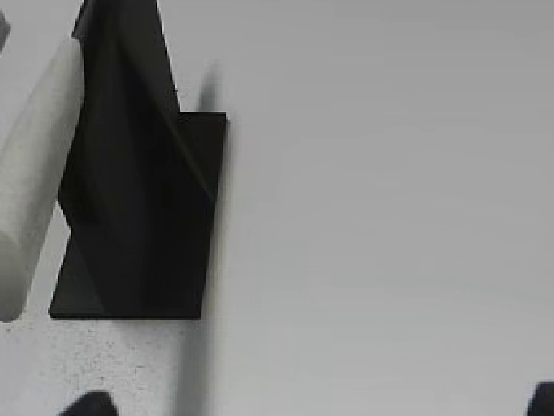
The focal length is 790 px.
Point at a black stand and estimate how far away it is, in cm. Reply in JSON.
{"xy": [140, 154], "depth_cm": 39.9}
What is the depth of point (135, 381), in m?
0.392
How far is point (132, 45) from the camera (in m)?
0.384
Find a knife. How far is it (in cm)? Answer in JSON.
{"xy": [34, 174], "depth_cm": 27.7}
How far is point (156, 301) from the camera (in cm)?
41.8
